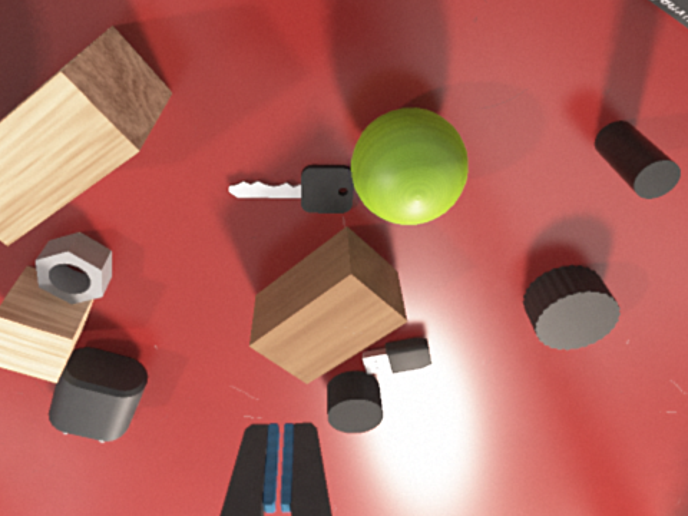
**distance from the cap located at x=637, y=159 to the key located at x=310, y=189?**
about 11.5cm

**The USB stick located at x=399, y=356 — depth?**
about 26.2cm

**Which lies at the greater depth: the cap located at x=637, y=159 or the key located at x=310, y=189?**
the key

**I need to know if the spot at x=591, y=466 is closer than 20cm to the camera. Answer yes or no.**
no

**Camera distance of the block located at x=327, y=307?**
about 20.8cm

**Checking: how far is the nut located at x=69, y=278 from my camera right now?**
about 22.5cm

